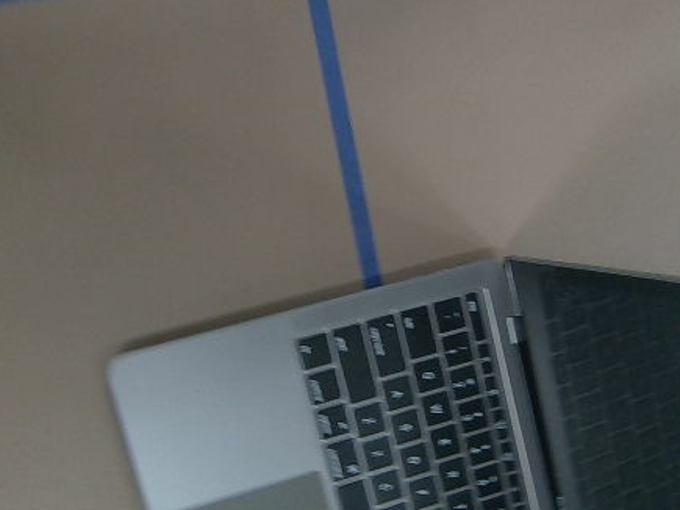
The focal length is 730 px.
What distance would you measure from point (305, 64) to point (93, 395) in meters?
0.20

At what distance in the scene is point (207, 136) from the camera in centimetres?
36.9

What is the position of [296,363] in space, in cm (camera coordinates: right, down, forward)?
(-2.3, 5.7, 38.1)

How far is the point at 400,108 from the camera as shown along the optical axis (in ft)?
1.25

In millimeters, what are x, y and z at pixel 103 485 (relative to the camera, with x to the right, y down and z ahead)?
(-122, 119, 378)

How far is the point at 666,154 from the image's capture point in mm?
403

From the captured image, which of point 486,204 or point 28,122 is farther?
point 486,204

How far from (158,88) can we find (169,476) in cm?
19.8

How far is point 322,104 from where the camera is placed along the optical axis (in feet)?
1.23

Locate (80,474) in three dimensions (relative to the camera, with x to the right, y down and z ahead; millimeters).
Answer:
(-133, 113, 376)

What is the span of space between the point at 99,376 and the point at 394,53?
22.4 centimetres

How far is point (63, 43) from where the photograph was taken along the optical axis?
0.36 metres

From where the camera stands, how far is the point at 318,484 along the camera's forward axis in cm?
39.0

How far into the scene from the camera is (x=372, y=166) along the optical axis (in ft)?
1.25

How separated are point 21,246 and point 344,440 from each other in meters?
0.19

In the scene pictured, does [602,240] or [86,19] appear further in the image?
[602,240]

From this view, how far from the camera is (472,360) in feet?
1.29

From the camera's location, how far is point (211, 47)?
14.39 inches

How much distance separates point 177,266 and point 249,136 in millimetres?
76

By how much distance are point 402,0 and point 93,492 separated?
30.0 centimetres

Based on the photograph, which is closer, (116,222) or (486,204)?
(116,222)
